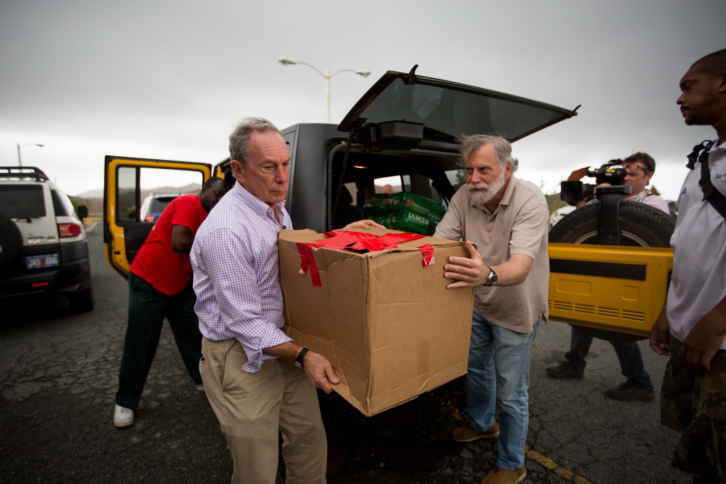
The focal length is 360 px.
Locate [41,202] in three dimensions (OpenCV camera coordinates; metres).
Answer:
(-4.17, -0.52, 4.61)

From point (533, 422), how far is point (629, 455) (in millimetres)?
541

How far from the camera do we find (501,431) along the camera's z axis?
194 centimetres

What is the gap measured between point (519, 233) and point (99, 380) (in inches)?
149

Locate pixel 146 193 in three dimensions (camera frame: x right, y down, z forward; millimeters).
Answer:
(-9043, -2039, 14859)

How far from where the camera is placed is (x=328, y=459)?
83.5 inches

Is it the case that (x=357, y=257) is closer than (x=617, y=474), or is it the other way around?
(x=357, y=257)

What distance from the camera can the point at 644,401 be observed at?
2742mm

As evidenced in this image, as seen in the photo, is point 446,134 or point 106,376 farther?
point 106,376

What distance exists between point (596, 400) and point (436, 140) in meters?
2.37

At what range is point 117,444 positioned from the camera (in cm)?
237

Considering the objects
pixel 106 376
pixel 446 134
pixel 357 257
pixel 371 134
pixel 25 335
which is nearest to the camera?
pixel 357 257

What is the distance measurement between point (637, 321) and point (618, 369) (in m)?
1.62

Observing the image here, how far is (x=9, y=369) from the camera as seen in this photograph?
3.46 meters

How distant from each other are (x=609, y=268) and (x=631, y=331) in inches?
15.3

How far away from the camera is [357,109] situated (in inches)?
70.4

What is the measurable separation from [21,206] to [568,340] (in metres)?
6.85

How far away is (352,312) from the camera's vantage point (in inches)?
44.0

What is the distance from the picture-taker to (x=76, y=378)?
3.29m

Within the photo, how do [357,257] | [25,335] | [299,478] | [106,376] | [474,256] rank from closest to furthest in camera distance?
1. [357,257]
2. [474,256]
3. [299,478]
4. [106,376]
5. [25,335]

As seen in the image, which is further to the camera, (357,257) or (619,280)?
(619,280)

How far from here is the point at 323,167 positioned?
1.97 meters

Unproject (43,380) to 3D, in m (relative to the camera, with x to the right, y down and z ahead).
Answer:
(-2.94, 1.27, 3.27)
